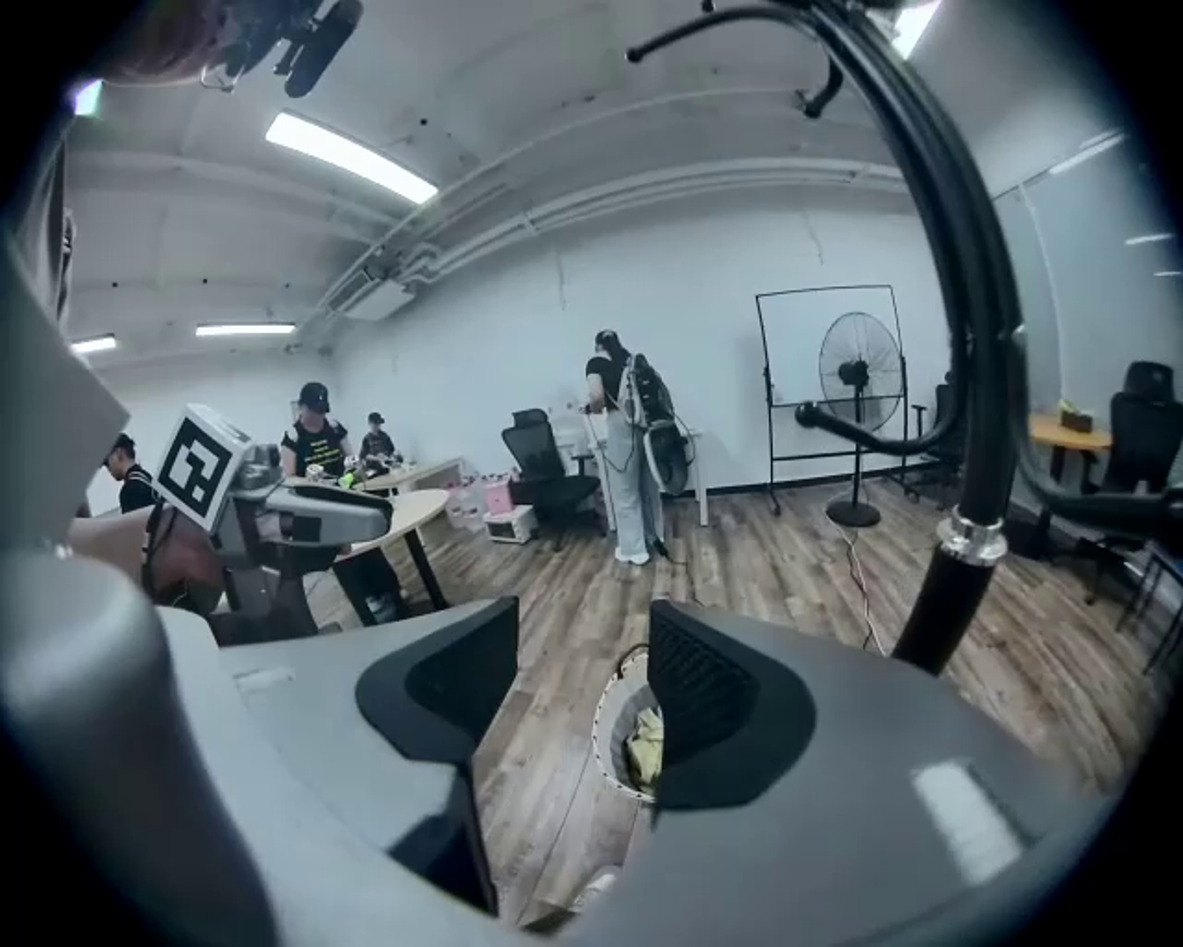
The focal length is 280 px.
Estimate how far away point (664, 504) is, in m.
2.604
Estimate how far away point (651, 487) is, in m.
1.844
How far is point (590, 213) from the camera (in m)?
1.849
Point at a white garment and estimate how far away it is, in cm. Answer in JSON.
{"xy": [634, 489], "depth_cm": 174.1}
